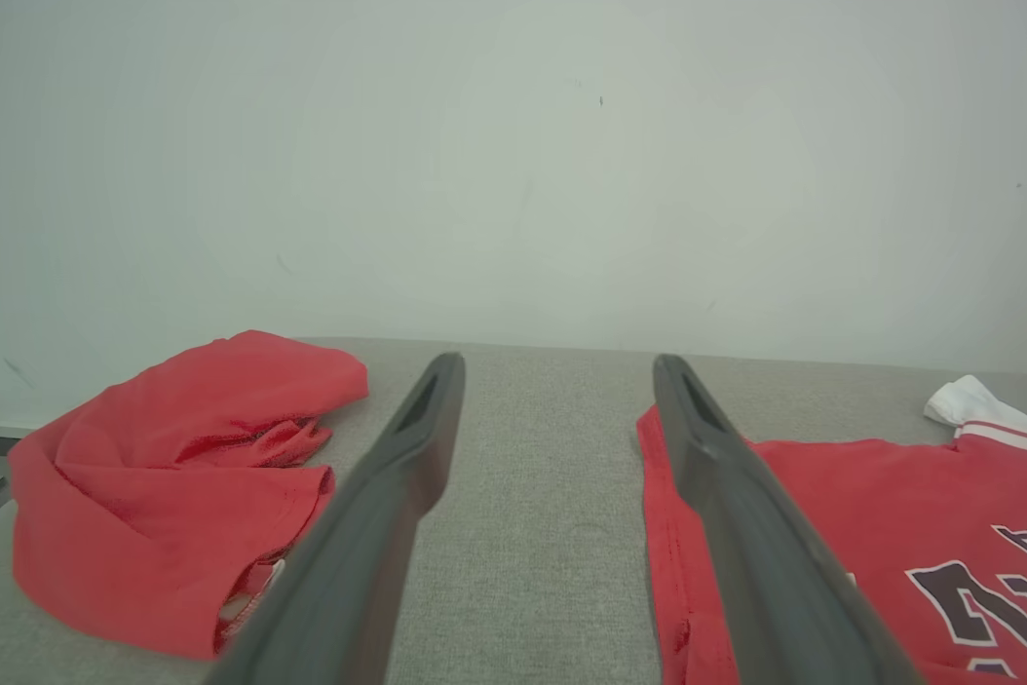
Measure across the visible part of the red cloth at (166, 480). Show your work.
True size ≈ 22.5 cm
Endpoints: (62, 622), (273, 335)
Apparent size = √((273 - 62)² + (622 - 335)²) = 356 px
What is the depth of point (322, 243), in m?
0.621
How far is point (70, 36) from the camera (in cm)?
52.1
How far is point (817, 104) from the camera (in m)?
0.564
